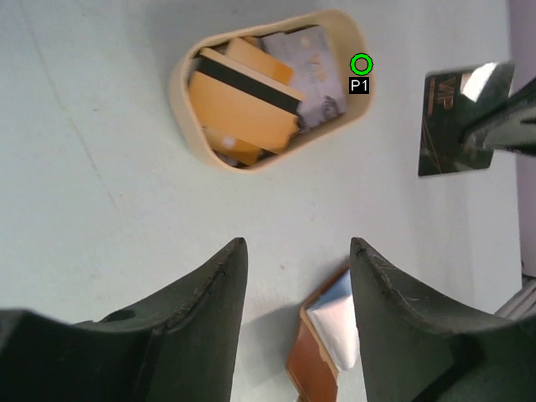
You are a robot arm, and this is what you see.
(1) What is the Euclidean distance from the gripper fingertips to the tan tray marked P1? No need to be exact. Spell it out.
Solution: twenty-six centimetres
